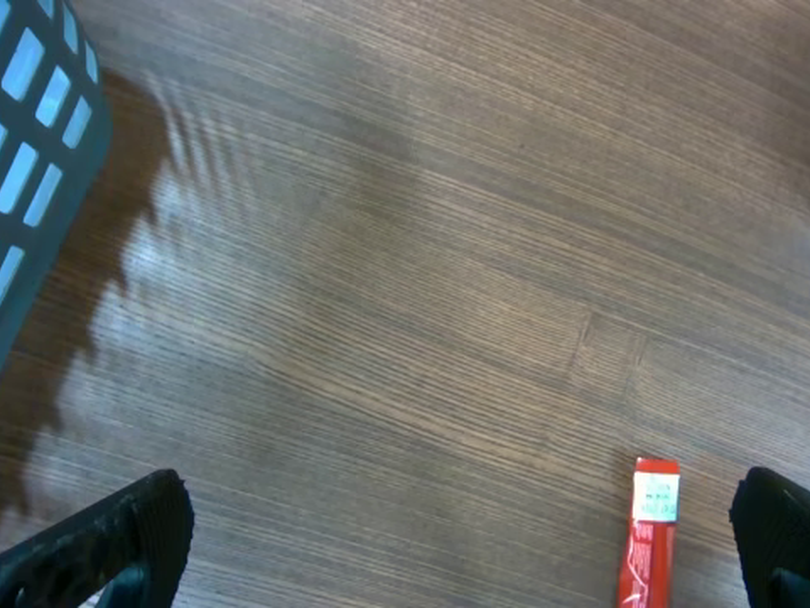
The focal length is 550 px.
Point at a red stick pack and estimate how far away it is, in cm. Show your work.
Location: (653, 517)
Edge pixels: (628, 532), (674, 537)
Size in pixels = √((674 - 628)² + (537 - 532)²) = 46 px
True size ≈ 2.6 cm
Distance = focal length · true size / size in pixels = 550 · 2.6 / 46 = 31.1 cm
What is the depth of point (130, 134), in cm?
28.6
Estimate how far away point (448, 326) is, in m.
0.302
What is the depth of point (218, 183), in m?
0.290
